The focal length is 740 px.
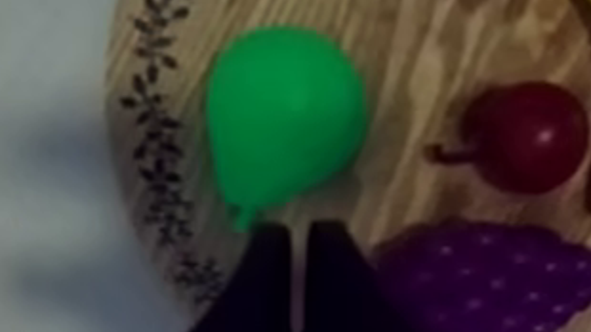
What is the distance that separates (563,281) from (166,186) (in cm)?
19.3

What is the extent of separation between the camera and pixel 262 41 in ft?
1.00

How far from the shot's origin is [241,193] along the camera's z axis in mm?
329

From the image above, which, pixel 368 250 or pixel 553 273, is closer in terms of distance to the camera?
pixel 553 273

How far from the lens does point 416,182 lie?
1.173 feet

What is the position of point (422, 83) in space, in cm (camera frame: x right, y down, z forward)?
(6.2, -4.0, 35.5)

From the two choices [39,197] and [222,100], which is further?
[39,197]

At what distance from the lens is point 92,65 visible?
36.6 cm

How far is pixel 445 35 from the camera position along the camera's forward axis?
353mm

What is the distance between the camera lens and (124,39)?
0.35m

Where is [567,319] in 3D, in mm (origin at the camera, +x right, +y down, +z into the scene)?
(125, 72, 321)

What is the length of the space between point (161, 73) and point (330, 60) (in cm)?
9.4

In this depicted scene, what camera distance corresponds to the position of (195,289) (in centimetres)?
35.9

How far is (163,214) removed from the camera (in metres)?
0.36

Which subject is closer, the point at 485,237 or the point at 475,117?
the point at 485,237

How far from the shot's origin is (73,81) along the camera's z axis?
0.37 meters

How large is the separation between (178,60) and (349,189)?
0.343ft

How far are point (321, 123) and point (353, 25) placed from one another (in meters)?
0.07

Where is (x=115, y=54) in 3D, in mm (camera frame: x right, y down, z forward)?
(-88, -54, 352)

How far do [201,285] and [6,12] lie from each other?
6.97 inches
